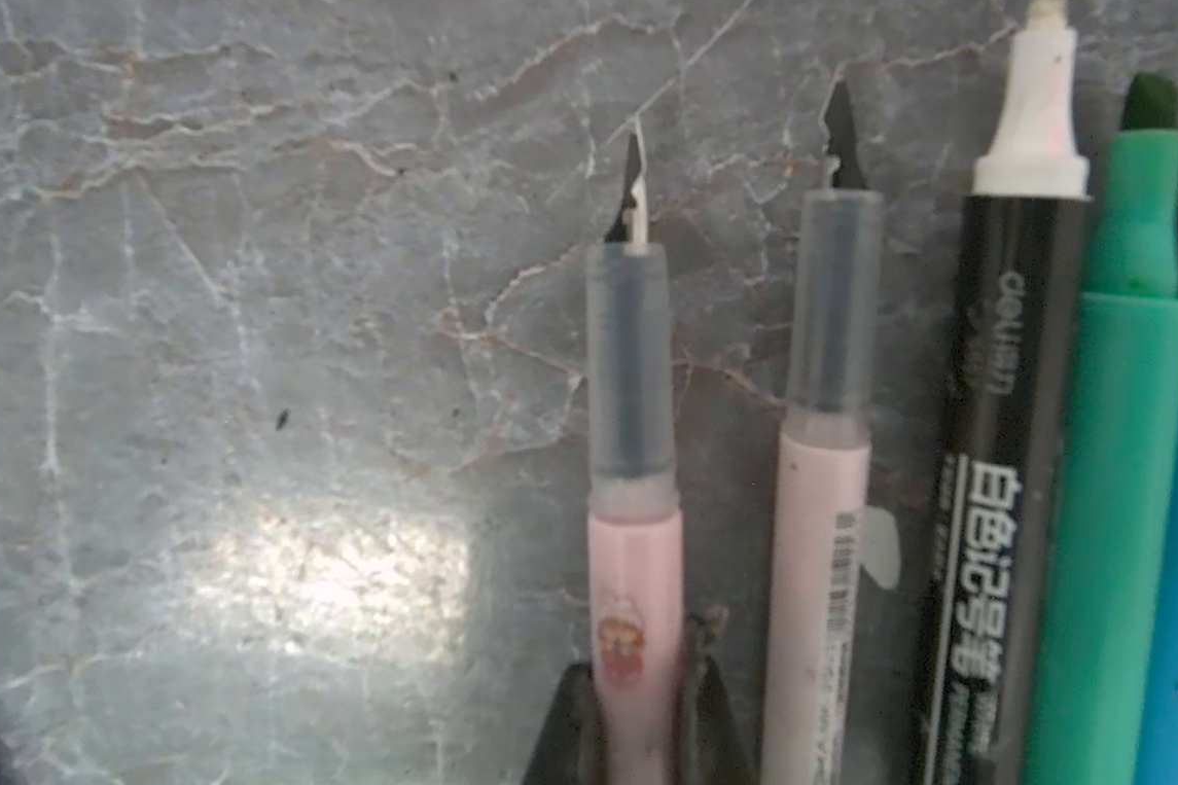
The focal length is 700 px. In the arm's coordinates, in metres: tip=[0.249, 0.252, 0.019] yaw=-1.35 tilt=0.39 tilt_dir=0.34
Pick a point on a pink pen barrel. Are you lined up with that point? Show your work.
Pink pen barrel: pixel (634, 529)
Where the gripper would land: (632, 662)
Offset right in the picture ≈ 0.001 m
Offset up in the picture ≈ 0.026 m
Picture right, in the arm's axes = (cos(yaw), sin(yaw)) = (cos(-1.35), sin(-1.35)) = (0.219, -0.976)
Picture up, in the arm's axes = (-sin(yaw), cos(yaw)) = (0.976, 0.219)
Move = offset right · picture right + offset up · picture up = 0.001 · (0.219, -0.976) + 0.026 · (0.976, 0.219) = (0.026, 0.005) m
New position = tip + move = (0.249, 0.252) + (0.026, 0.005) = (0.275, 0.257) m
Distance to move = √(0.026² + 0.005²) = 0.026 m
Lined up (within 0.02 m)? 0.026 ≥ 0.02, so no
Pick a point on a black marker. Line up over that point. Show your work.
Black marker: pixel (1004, 485)
Where the gripper would land: (632, 662)
Offset right in the picture ≈ 0.046 m
Offset up in the picture ≈ 0.031 m
Picture right, in the arm's axes = (cos(yaw), sin(yaw)) = (cos(-1.35), sin(-1.35)) = (0.219, -0.976)
Picture up, in the arm's axes = (-sin(yaw), cos(yaw)) = (0.976, 0.219)
Move = offset right · picture right + offset up · picture up = 0.046 · (0.219, -0.976) + 0.031 · (0.976, 0.219) = (0.040, -0.038) m
New position = tip + move = (0.249, 0.252) + (0.040, -0.038) = (0.289, 0.214) m
Distance to move = √(0.040² + (-0.038)²) = 0.055 m
Lined up before the move (within 0.02 m)? 0.055 ≥ 0.02, so no
